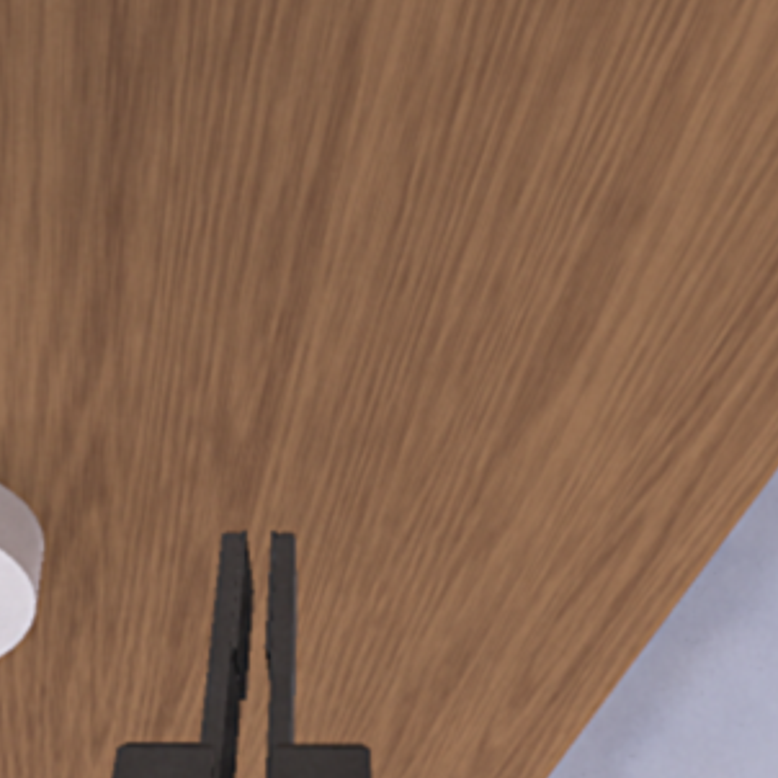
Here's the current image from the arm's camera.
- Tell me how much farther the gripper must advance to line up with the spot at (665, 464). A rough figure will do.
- 7cm.
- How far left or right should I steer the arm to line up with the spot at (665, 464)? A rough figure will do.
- Right 12cm.
